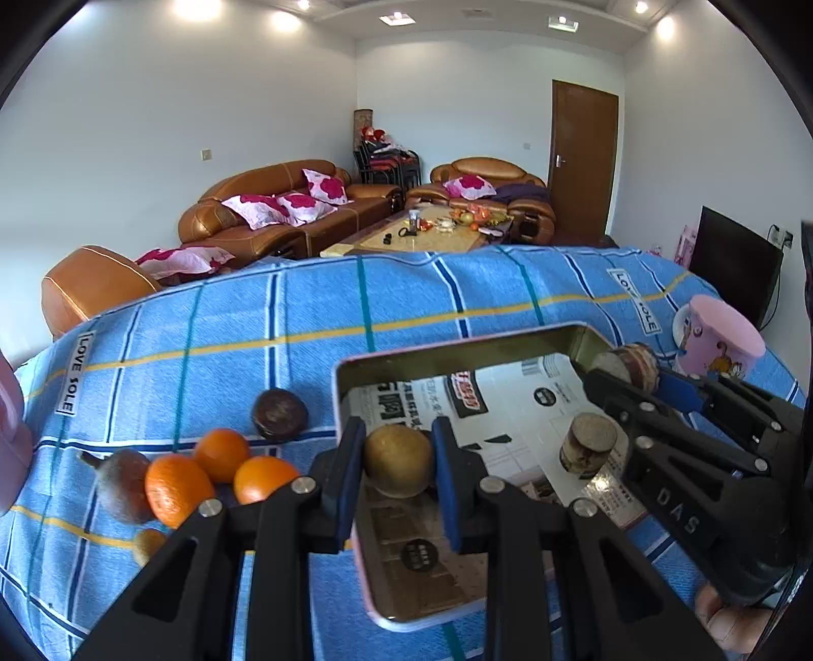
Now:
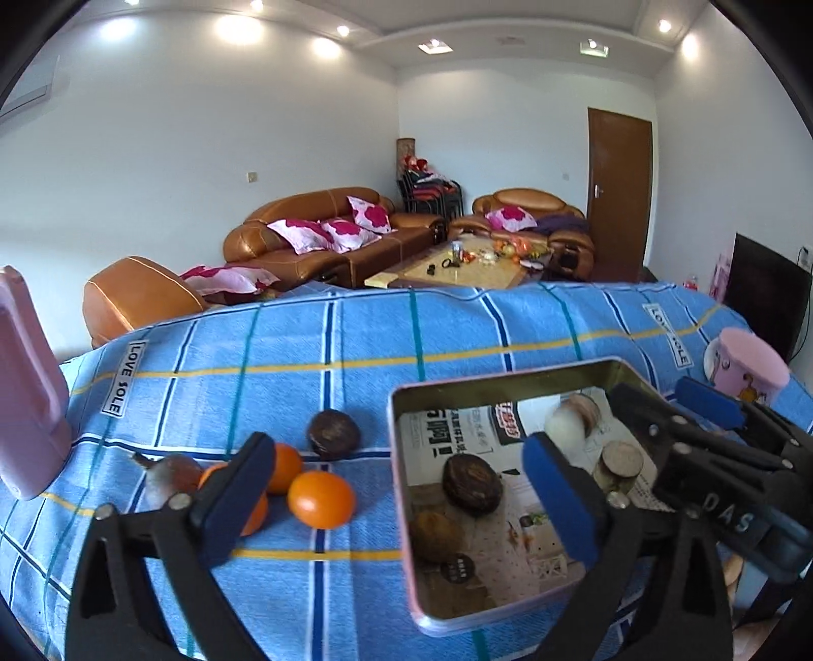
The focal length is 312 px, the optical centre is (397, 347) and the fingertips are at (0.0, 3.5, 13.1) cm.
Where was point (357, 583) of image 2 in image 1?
[315, 577]
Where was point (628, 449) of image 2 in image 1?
[601, 422]
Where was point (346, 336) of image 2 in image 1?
[291, 309]
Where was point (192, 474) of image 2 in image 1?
[138, 469]
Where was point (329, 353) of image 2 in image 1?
[273, 328]
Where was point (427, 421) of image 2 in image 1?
[378, 395]
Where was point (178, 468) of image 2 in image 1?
[124, 464]
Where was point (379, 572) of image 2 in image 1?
[336, 563]
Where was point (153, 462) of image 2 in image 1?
[102, 460]
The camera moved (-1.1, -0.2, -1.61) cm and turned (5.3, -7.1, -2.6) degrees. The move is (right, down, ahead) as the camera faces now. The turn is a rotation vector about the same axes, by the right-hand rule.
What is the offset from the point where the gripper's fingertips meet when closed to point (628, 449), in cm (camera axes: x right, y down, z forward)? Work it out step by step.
Match in image 1: (601, 422)
Lens distortion: too large to triangulate
Depth by eye: about 15.3 cm
Right of the camera: about 15.0 cm
Down from the camera: about 6.6 cm
Offset = (right, down, depth) - fingertips = (15.0, 6.6, 15.3) - (0.0, 3.5, 13.1) = (15.0, 3.1, 2.2) cm
Would the fingertips close on that exact spot? no
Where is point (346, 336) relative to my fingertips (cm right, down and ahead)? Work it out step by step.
Match in image 1: (291, 309)
Lens distortion: too large to triangulate
Depth by eye: about 27.4 cm
Right of the camera = (x - centre x) * depth / focal length = (346 - 397) * 27.4 / 312 = -4.5 cm
Down from the camera = (y - centre y) * depth / focal length = (336 - 347) * 27.4 / 312 = -1.0 cm
Offset = (right, down, depth) - fingertips = (-4.5, -1.0, 27.4) - (0.0, 3.5, 13.1) = (-4.5, -4.5, 14.3) cm
Would the fingertips close on that exact spot? no
